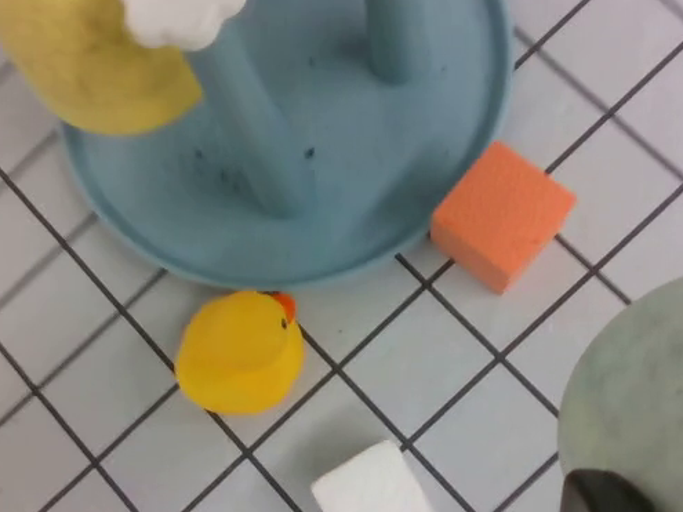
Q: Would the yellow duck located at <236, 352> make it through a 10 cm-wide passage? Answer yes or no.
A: yes
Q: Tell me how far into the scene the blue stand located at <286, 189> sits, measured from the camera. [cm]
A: 32.1 cm
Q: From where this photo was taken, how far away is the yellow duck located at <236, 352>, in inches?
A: 11.9 in
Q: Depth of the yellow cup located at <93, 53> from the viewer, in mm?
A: 249 mm
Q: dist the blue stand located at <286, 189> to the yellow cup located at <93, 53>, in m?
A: 0.095 m
